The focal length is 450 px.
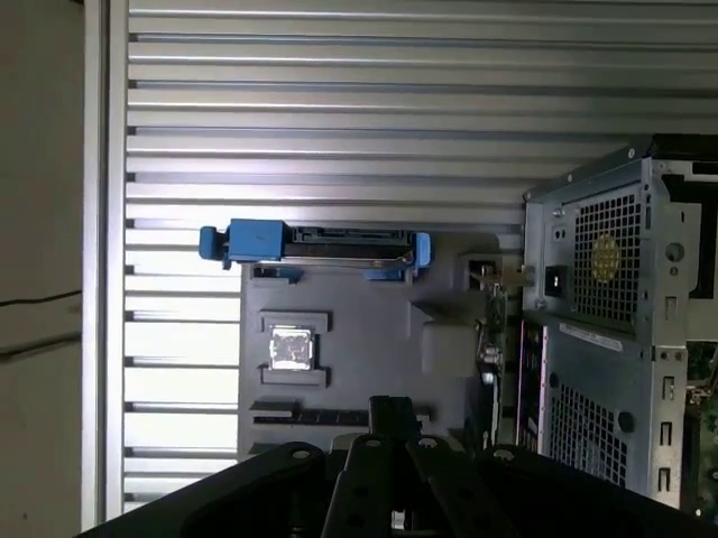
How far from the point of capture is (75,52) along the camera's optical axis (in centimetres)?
118.4

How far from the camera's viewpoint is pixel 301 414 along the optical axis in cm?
36.2

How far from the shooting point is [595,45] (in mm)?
377

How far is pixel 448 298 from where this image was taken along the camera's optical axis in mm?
372

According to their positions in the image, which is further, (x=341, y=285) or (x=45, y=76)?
(x=45, y=76)

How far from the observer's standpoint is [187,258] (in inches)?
14.91

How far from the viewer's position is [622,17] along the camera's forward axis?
0.377 m

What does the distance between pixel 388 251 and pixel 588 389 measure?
6.00 inches

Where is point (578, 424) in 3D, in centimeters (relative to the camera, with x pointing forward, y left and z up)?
(27.5, -13.6, -9.4)

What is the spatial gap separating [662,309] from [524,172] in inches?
7.86

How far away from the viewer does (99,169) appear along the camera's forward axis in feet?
1.234

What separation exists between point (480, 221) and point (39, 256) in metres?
1.269

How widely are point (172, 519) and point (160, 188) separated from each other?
0.350 meters

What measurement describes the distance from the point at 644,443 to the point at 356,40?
356 mm

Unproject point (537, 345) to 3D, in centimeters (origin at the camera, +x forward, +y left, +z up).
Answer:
(33.7, -13.6, -5.5)

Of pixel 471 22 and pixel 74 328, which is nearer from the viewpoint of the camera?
pixel 471 22

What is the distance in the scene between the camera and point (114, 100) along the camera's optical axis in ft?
1.234

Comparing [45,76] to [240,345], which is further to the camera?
[45,76]

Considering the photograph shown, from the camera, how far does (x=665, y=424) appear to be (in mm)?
209

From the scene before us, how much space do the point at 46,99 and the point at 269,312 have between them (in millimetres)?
1246

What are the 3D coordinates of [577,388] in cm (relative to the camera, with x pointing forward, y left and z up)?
(27.8, -13.7, -7.2)
